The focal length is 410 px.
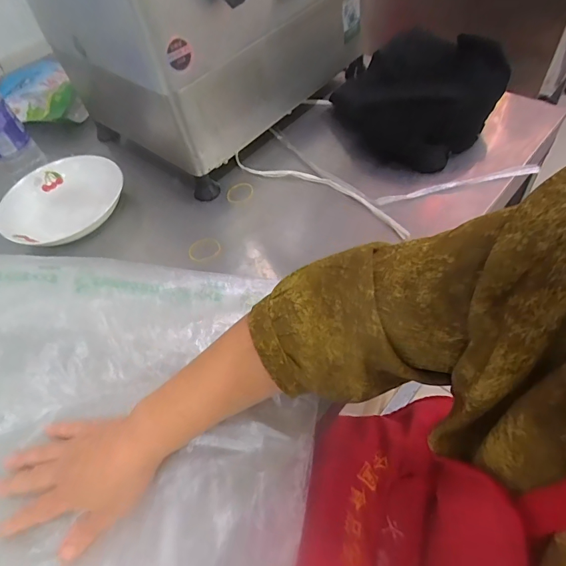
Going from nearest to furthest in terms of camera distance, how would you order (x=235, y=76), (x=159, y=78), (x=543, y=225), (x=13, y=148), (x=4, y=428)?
1. (x=543, y=225)
2. (x=4, y=428)
3. (x=159, y=78)
4. (x=235, y=76)
5. (x=13, y=148)

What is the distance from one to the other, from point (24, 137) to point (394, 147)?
22.48 inches

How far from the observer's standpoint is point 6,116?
1.993 feet

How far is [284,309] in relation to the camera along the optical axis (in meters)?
0.330

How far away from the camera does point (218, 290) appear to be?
0.469 m

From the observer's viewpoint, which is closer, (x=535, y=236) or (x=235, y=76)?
(x=535, y=236)

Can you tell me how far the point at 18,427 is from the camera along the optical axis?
16.62 inches

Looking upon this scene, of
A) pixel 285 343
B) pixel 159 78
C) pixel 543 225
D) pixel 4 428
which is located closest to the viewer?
pixel 543 225

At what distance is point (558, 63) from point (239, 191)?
1588mm

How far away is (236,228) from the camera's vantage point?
58.1cm

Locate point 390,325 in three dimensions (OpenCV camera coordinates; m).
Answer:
(0.077, 0.030, 0.294)

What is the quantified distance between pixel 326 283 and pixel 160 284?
22.8 cm

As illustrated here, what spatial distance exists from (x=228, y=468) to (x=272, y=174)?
1.385 ft

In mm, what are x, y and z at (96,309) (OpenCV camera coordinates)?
(-205, 29, 452)

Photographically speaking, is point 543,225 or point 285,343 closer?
point 543,225

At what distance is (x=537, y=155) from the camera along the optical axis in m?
0.597

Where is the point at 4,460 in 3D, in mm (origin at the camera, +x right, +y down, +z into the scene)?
(-275, 176, 406)

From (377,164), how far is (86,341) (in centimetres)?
45.6

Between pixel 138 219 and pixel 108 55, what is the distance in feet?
0.718

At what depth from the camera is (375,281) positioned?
305 millimetres

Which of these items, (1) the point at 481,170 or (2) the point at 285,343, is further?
(1) the point at 481,170

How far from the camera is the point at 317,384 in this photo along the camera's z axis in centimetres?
34.3

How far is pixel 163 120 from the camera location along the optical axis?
1.798ft
